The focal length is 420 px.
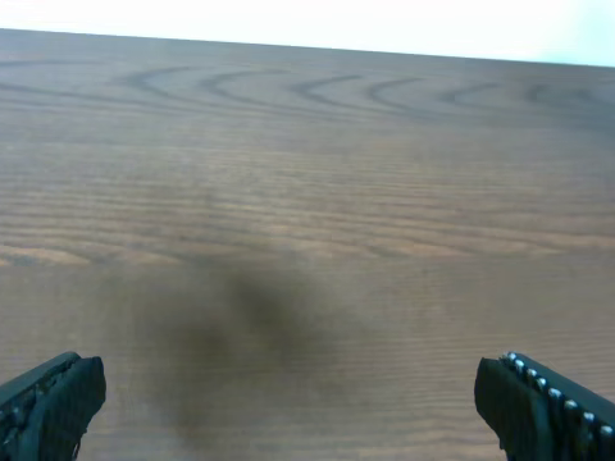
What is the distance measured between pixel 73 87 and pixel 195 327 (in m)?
0.327

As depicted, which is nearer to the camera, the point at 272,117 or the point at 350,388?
the point at 350,388

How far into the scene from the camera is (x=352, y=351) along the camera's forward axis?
326 mm

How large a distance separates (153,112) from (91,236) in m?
0.171

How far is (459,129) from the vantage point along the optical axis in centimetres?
51.6

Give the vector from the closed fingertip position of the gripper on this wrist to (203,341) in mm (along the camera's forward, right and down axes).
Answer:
(217, -75, 50)

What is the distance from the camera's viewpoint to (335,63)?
563 millimetres

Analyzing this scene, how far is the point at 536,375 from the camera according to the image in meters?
0.080

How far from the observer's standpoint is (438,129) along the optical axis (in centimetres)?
51.0

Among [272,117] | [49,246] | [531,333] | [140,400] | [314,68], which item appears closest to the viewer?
[140,400]

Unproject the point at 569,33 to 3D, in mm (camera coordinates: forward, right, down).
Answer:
(620, 385, -290)

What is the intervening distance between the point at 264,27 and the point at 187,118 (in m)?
0.190

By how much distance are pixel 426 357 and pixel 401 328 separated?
0.029 metres

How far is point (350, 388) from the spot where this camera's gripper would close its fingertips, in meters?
0.231

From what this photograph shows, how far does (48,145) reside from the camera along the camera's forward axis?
0.403 m

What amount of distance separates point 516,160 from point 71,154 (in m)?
0.489

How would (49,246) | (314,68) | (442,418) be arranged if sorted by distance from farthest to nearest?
(314,68), (49,246), (442,418)

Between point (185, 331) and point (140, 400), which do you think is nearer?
point (140, 400)

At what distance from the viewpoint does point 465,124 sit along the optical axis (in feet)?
1.716

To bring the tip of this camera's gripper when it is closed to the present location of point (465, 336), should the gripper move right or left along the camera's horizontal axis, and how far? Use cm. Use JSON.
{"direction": "right", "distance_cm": 13.5}

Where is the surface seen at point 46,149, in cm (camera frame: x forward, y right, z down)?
(40.0, -25.7, -8.0)

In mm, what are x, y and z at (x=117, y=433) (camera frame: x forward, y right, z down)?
(266, -125, 133)

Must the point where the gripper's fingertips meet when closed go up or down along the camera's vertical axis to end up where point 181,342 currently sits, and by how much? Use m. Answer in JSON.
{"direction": "down", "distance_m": 0.050}

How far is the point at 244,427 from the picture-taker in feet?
0.923

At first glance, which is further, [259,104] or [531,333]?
[259,104]

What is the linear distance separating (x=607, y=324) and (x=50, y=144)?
55.3cm

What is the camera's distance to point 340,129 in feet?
1.582
